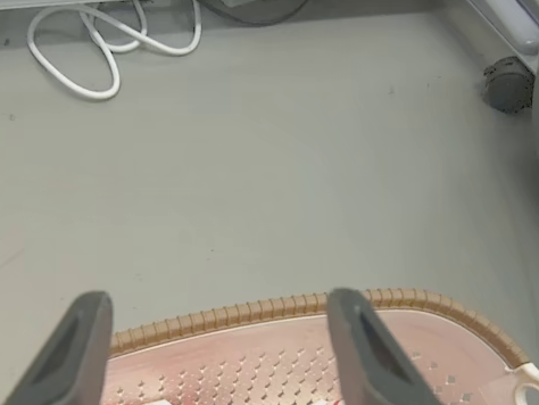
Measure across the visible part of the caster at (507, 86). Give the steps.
Real size ≈ 6.7 cm
Edges: (506, 114), (510, 56)
Apparent size = √((510 − 506)² + (114 − 56)²) = 58 px
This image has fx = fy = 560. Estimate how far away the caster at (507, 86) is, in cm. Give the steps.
Distance from the camera = focal length × real size / apparent size = 560 × 6.7 / 58 = 64.7 cm
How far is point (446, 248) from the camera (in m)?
0.548
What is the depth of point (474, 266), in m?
0.541
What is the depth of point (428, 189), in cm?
58.6
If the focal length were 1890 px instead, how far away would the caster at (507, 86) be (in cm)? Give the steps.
Distance from the camera = focal length × real size / apparent size = 1890 × 6.7 / 58 = 218.3 cm
